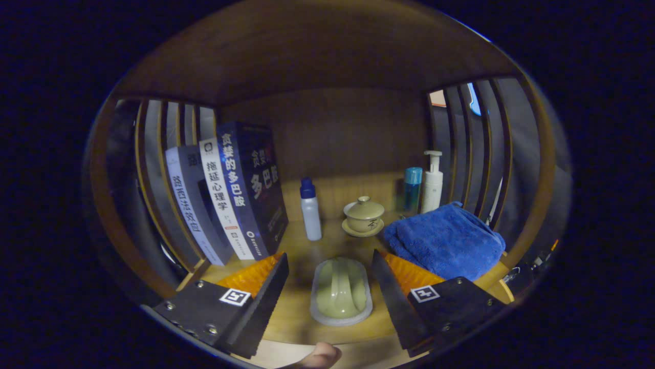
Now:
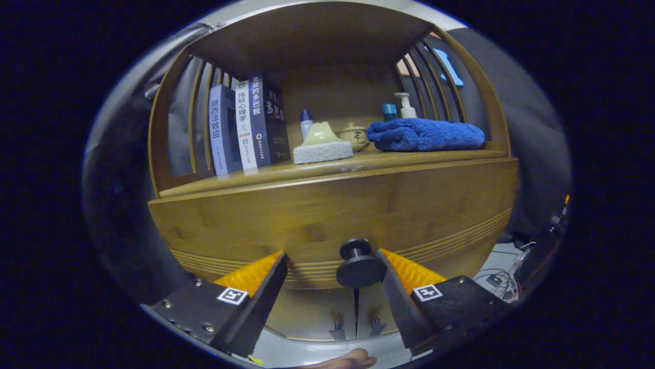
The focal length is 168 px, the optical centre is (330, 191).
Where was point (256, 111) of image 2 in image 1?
[238, 202]
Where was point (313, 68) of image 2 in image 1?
[317, 92]
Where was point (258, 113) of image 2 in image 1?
[241, 204]
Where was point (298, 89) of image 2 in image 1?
[294, 127]
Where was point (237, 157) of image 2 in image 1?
[229, 245]
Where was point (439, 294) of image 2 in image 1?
on the gripper
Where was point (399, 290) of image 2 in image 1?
on the gripper
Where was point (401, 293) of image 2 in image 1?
on the gripper
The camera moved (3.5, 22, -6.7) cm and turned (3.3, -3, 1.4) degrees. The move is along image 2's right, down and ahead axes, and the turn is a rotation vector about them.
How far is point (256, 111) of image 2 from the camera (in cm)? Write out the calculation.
In image 1: (238, 202)
Lens distortion: too large to triangulate
Depth by eye ≈ 28.8 cm
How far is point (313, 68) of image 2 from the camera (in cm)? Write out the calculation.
In image 1: (317, 92)
Lens distortion: too large to triangulate
Depth by eye ≈ 39.8 cm
